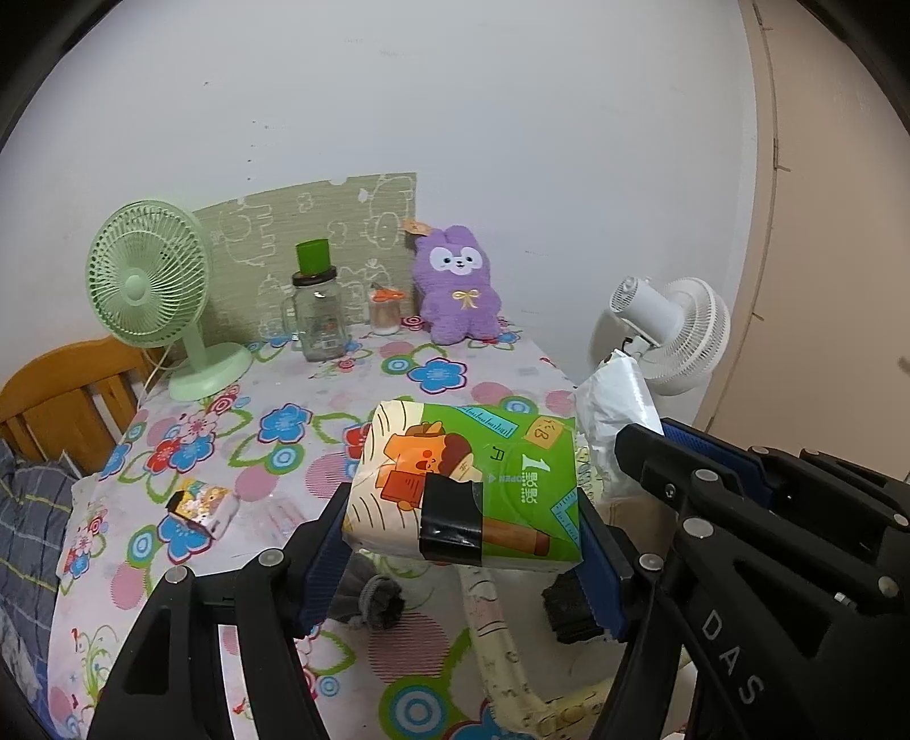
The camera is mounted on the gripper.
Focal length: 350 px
What's nearer the camera in this picture, the purple plush rabbit at (459, 304) or the white fan at (681, 325)?

the purple plush rabbit

Teleop here, how wide is the purple plush rabbit at (459, 304) so I can set the jaws in centimeters?

11.9 cm

